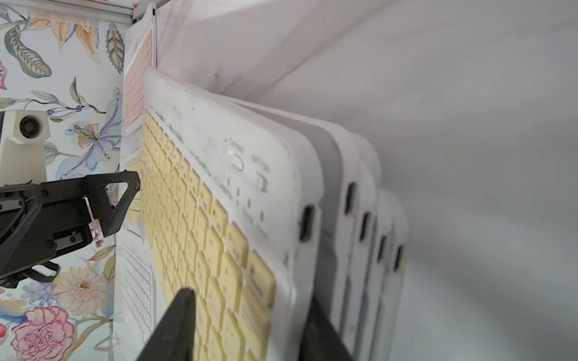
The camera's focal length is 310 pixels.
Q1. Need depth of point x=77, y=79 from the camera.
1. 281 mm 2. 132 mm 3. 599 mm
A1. 3

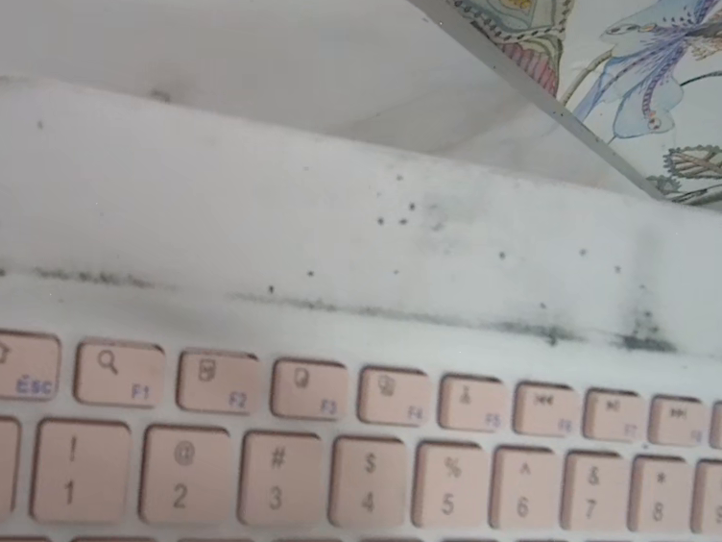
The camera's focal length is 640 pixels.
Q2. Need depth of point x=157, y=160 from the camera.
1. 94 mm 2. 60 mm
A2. 1

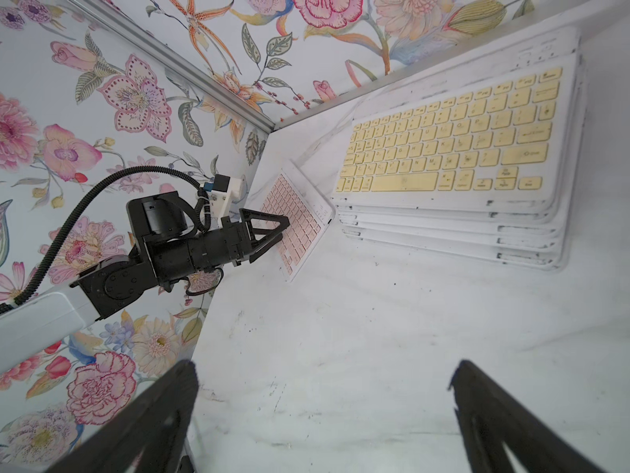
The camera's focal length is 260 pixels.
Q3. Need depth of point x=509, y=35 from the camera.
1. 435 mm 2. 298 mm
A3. 2

